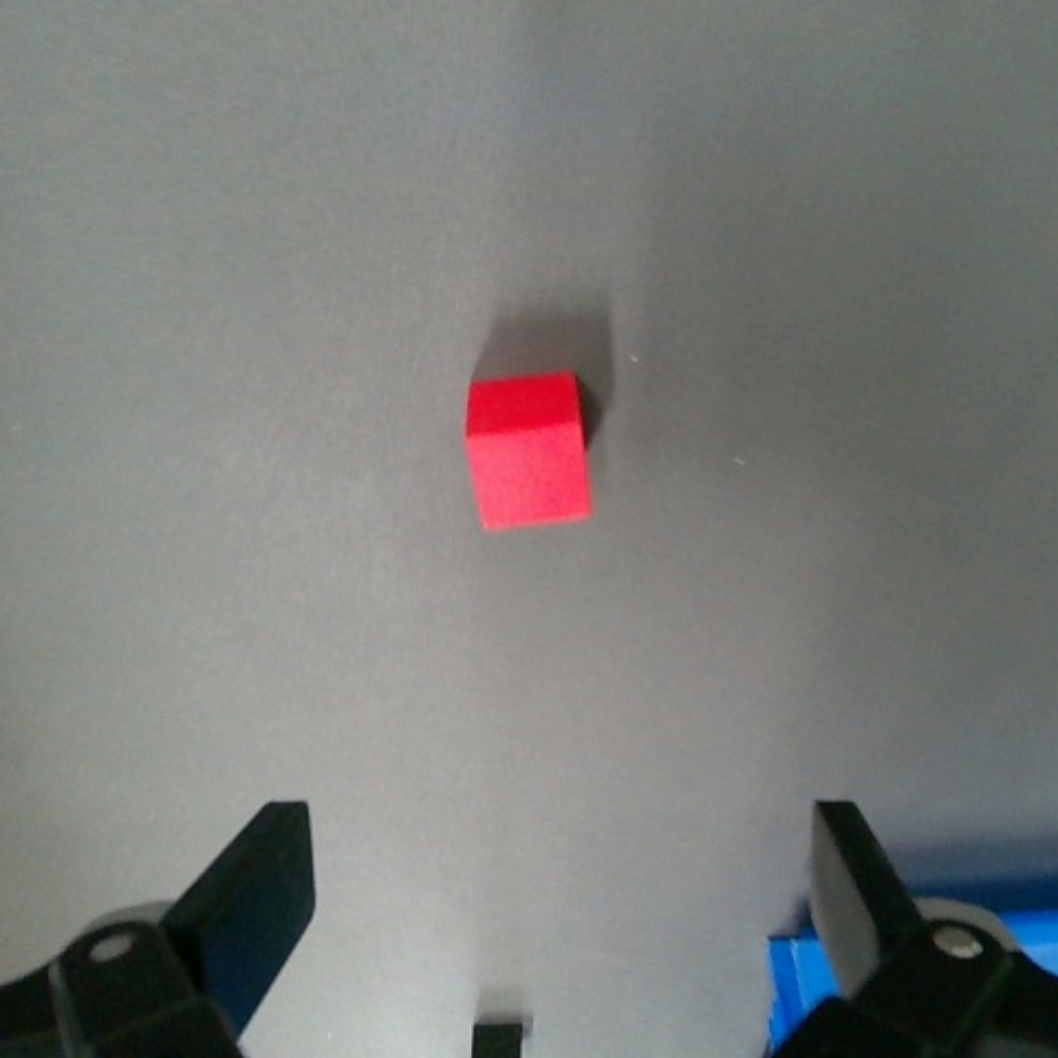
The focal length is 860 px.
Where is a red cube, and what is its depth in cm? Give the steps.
Position in the image: (523, 419)
Opposite edges: (517, 377), (535, 524)
Size in pixels = sqrt((535 - 517)^2 + (524 - 377)^2) = 148 px
True size: about 4.8 cm
Distance from the camera = focal length * true size / size in pixels = 860 * 4.8 / 148 = 27.9 cm
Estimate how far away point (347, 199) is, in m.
0.245
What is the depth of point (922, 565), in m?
0.347
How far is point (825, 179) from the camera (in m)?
0.252
